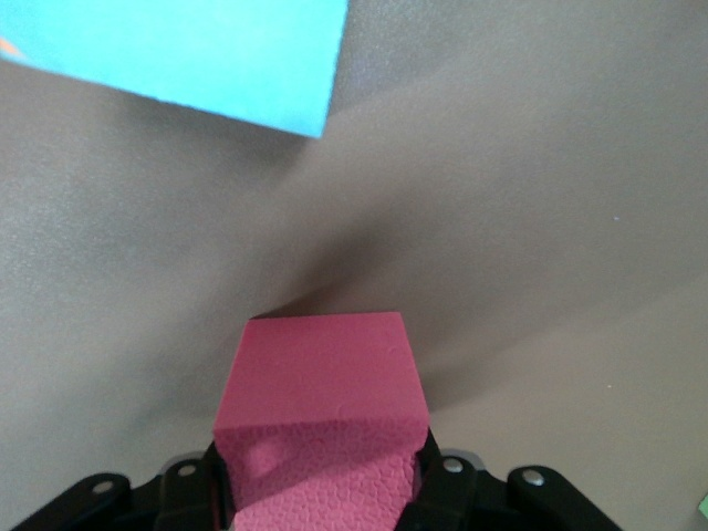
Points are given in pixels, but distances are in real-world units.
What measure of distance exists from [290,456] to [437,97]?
0.120 m

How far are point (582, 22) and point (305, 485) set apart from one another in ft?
0.544

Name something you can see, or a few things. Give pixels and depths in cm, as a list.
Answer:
- light blue cube [189,56]: 8.1 cm
- reddish-pink cube [322,415]: 11.8 cm

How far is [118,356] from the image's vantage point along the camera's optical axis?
0.558 ft

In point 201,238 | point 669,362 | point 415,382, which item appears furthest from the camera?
point 669,362

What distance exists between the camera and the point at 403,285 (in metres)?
0.166

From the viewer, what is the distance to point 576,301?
0.173 meters

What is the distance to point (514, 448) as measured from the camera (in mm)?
202

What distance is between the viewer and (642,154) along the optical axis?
5.97 inches

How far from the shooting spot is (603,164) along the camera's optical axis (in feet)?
0.500

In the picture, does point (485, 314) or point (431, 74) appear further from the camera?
point (485, 314)

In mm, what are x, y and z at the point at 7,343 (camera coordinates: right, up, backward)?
(-136, -30, -165)

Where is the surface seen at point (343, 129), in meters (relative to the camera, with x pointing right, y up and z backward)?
(-0.004, 0.046, -0.143)

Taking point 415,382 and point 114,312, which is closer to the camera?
point 415,382

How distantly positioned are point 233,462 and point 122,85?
9.8cm

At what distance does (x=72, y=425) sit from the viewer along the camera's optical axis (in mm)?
181

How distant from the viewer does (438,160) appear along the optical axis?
0.487 feet

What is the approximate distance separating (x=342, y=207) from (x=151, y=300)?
81mm
